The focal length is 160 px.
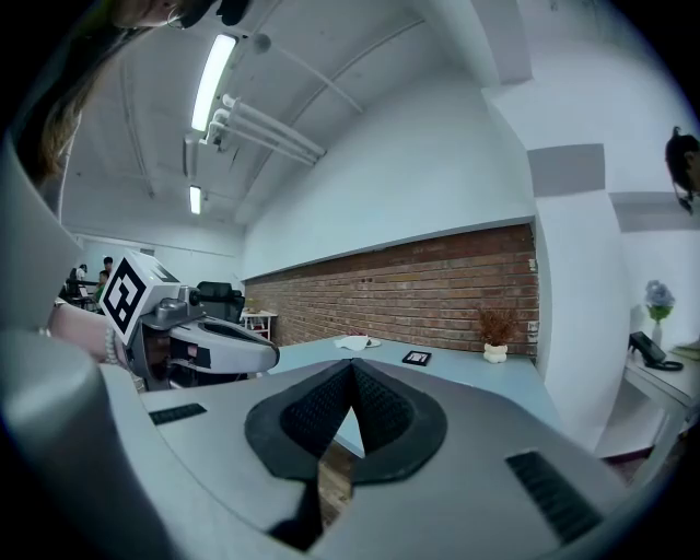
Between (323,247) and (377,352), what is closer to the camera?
(377,352)

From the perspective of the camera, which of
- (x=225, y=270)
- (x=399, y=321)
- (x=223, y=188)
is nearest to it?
(x=399, y=321)

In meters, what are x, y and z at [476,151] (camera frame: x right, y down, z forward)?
(0.703, -0.723, 0.665)

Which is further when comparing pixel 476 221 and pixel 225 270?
pixel 225 270

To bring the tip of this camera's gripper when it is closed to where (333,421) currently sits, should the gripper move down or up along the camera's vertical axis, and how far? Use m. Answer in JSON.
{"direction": "down", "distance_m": 0.035}

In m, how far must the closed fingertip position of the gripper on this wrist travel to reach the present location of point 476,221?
0.92

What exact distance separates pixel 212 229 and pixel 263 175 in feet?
9.30

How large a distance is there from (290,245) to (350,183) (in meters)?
1.15

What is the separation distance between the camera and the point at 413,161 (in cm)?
94.3

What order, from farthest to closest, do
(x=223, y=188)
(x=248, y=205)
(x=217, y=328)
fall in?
(x=248, y=205) > (x=223, y=188) > (x=217, y=328)

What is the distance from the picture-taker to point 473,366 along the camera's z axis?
1.873 feet

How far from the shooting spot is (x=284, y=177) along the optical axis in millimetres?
2622

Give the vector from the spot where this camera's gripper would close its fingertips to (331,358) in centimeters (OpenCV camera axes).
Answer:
(-9.5, 34.6, 67.2)

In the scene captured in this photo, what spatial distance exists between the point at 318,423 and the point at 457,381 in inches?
25.56

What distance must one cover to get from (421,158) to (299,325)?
2.10 meters

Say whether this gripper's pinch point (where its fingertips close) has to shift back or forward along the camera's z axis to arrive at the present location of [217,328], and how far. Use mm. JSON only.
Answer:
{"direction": "forward", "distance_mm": 48}

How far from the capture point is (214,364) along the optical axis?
11.3cm

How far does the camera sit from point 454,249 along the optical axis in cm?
87.7

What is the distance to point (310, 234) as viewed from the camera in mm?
1745

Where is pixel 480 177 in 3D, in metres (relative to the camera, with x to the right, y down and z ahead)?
(0.682, -0.537, 0.665)

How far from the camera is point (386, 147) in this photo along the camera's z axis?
110.6 centimetres

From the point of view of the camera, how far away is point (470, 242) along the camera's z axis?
0.81 metres

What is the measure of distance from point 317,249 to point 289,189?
1519 millimetres

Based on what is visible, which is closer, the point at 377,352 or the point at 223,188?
the point at 377,352

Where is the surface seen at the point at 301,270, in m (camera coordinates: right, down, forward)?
(-0.651, -0.102, 2.053)

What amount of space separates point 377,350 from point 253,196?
398.8 cm

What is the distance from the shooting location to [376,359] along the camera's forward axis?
765mm
